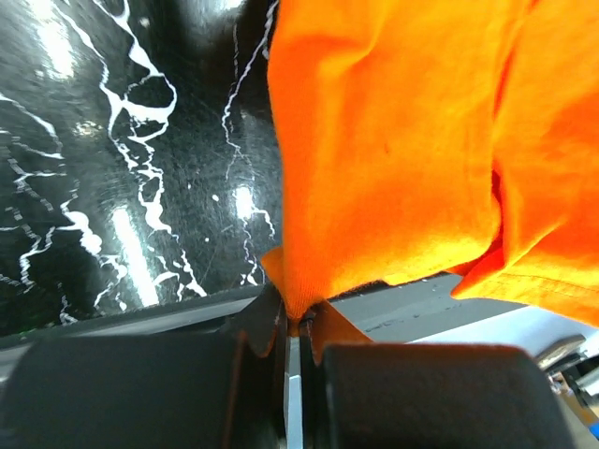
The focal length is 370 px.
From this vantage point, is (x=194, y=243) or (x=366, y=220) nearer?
(x=366, y=220)

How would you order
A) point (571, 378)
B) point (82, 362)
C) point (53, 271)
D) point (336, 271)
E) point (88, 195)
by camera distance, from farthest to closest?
point (571, 378) > point (53, 271) > point (88, 195) > point (336, 271) > point (82, 362)

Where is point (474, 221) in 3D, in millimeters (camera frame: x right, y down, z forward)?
(84, -3, 176)

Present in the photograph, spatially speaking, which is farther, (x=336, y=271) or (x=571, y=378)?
(x=571, y=378)

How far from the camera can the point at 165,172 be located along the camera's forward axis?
16.6cm

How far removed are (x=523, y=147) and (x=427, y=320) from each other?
0.776 ft

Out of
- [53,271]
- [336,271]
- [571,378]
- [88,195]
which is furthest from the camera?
[571,378]

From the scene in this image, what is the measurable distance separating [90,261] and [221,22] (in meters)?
0.14

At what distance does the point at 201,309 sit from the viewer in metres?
0.25

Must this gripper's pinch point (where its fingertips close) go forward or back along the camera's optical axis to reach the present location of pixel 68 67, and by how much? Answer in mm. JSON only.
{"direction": "back", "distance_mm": 24}

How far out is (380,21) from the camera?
13.8cm

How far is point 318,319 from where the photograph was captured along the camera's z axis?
92 millimetres

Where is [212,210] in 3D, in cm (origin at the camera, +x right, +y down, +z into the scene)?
(-4.6, -0.9, 19.1)

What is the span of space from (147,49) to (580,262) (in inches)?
9.17

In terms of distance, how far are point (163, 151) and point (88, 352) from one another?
0.452 ft

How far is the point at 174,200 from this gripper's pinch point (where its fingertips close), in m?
0.07

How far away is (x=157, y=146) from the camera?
0.511ft

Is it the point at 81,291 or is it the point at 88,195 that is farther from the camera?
the point at 81,291

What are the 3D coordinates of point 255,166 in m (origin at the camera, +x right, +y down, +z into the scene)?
(-0.022, -0.030, 0.179)

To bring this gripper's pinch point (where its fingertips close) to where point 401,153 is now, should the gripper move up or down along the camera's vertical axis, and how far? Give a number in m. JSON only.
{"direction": "up", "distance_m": 0.051}

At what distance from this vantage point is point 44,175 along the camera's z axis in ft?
0.49

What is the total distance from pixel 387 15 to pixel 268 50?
0.05 m

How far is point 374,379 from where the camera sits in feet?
0.11

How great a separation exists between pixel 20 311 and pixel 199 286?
0.10 m

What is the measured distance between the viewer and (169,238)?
0.639ft

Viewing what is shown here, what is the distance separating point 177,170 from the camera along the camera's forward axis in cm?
16.7

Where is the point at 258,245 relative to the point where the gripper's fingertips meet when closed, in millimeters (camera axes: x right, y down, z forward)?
(-24, -9, 72)
